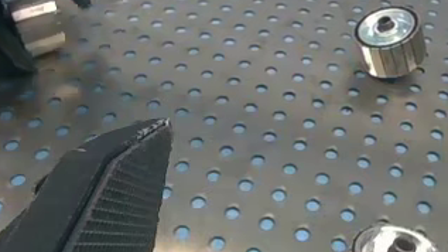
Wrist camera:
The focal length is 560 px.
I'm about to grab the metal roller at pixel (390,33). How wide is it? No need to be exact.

3 cm

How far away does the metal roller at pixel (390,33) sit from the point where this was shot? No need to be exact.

29 cm

